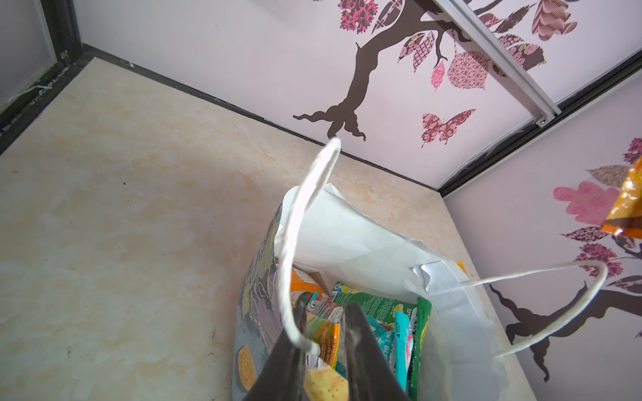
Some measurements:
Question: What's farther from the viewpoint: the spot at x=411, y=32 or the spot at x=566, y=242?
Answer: spot at x=566, y=242

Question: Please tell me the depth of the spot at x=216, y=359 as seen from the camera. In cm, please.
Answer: 29.7

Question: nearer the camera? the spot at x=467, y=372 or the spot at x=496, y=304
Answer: spot at x=467, y=372

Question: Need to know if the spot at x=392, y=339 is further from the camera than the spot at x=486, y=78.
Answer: no

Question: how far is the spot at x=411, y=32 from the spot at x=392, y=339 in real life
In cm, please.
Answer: 58.5

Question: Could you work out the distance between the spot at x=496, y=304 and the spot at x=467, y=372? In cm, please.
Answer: 73.7

